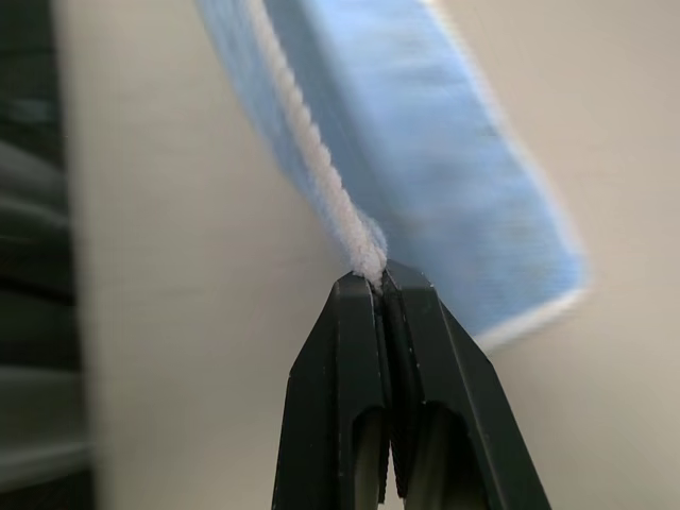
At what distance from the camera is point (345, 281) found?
0.282 ft

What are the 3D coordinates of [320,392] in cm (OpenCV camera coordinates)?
(-0.2, 2.0, 6.1)

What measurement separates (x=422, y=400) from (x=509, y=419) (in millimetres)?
14

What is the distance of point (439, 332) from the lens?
6.6 centimetres

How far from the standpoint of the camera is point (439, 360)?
0.203 ft

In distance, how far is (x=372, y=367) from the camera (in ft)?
0.204

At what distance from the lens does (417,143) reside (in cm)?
22.1

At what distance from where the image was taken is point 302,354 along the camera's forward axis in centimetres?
6.8

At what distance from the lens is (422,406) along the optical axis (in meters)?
0.058

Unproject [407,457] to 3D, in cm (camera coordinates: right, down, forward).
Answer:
(1.1, 3.1, 6.3)

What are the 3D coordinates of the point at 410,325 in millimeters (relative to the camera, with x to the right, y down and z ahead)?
(12, 11, 67)

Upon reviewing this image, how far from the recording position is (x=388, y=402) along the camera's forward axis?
0.198 ft

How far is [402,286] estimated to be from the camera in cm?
7.5
